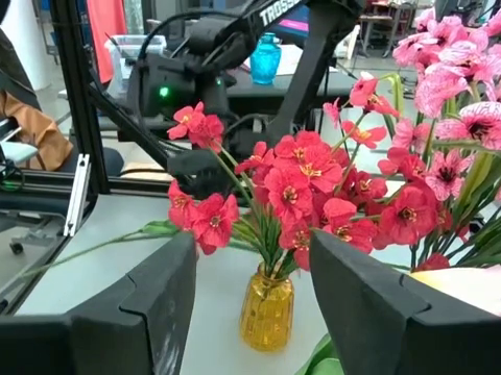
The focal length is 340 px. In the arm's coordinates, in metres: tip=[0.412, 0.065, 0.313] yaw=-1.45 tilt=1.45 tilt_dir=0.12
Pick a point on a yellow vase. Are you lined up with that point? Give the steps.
Yellow vase: at (266, 314)
Going straight down, the gripper lands: below the picture
Offset right in the picture ≈ 0.047 m
Offset up in the picture ≈ 0.193 m
Picture right, in the arm's axes = (cos(yaw), sin(yaw)) = (cos(-1.45), sin(-1.45)) = (0.121, -0.993)
Picture up, in the arm's axes = (-sin(yaw), cos(yaw)) = (0.993, 0.121)
Move = offset right · picture right + offset up · picture up = 0.047 · (0.121, -0.993) + 0.193 · (0.993, 0.121) = (0.197, -0.023) m
Target = tip + move = (0.412, 0.065) + (0.197, -0.023) = (0.609, 0.042) m
Length of the move = √(0.197² + (-0.023)²) = 0.198 m
Lined up (within 0.02 m)? 0.198 ≥ 0.02, so no
